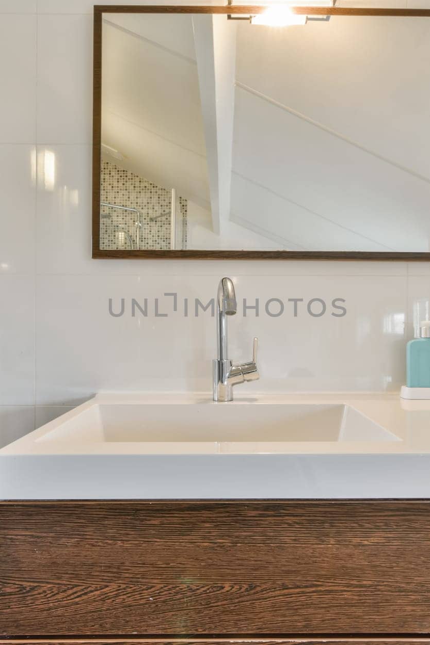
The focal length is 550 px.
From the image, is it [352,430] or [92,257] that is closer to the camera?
[352,430]

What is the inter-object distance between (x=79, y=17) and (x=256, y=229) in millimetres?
670

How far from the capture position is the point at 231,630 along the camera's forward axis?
0.73m

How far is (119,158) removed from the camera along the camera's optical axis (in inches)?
51.6

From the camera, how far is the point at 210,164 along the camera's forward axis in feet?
4.31

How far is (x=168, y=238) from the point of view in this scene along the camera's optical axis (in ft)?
4.33

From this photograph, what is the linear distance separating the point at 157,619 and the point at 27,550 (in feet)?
0.62

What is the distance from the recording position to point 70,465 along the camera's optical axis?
74cm

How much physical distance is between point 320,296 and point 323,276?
0.17ft

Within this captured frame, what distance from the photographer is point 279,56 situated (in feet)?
4.29

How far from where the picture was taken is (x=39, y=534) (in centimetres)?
73

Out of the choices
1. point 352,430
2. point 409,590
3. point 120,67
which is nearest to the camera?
point 409,590

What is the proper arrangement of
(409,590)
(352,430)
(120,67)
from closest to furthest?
(409,590)
(352,430)
(120,67)

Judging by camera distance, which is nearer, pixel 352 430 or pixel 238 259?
pixel 352 430

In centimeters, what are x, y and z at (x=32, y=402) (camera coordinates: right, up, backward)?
(-44, -19, -134)

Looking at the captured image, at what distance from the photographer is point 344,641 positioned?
726mm

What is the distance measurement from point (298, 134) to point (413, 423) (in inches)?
28.6

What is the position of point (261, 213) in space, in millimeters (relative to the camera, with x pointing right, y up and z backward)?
(111, 260, -1317)

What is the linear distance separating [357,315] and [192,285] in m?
0.41

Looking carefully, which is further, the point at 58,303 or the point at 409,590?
the point at 58,303

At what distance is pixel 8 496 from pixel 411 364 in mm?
911

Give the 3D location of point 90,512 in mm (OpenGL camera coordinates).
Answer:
(-162, -248, -735)

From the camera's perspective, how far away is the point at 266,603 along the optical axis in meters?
0.73
